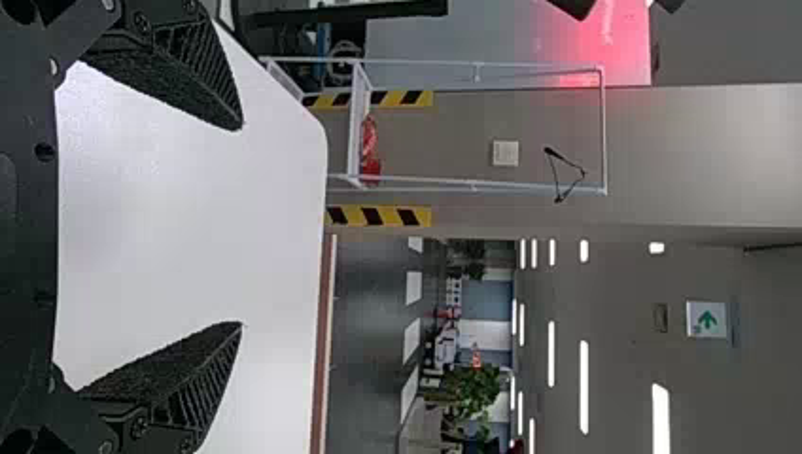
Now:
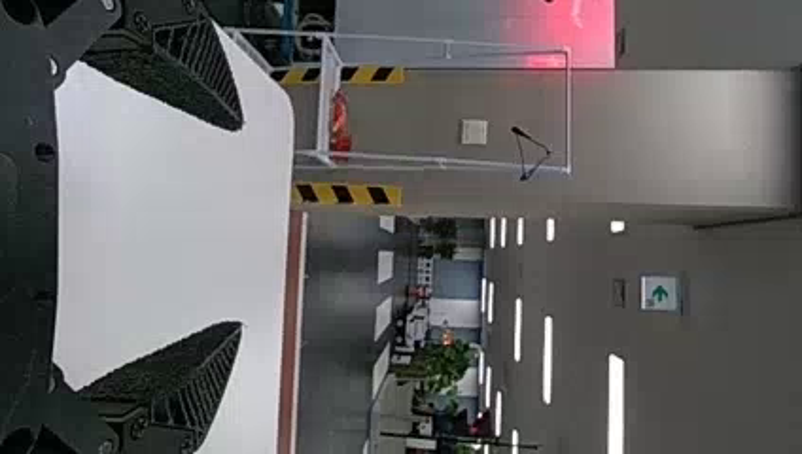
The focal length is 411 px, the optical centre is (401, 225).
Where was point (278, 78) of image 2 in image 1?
[309, 103]
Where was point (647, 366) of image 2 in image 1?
[695, 397]
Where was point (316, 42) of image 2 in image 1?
[348, 68]
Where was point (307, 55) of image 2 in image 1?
[338, 81]
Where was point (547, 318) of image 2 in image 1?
[582, 343]
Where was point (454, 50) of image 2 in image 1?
[484, 72]
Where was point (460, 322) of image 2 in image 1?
[490, 344]
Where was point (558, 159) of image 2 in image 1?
[594, 180]
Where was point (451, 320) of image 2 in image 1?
[480, 342]
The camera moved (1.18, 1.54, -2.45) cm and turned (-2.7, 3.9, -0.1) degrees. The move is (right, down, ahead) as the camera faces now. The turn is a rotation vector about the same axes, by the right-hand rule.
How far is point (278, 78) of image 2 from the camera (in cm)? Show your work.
In image 1: (309, 103)
Lens distortion: small
Corrected for the turn = (309, 103) rotated by (2.7, -3.9, 0.1) degrees = (278, 79)
Disparity in y = 79 - 78 = 1 px, too small to triangulate
Estimated depth ≈ 219.3 cm
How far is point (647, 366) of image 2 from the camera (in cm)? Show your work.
In image 1: (695, 397)
Lens distortion: small
Corrected for the turn = (695, 397) rotated by (2.7, -3.9, 0.1) degrees = (650, 368)
Disparity in x = 650 - 647 = 3 px, too small to triangulate
Estimated depth ≈ 327.9 cm
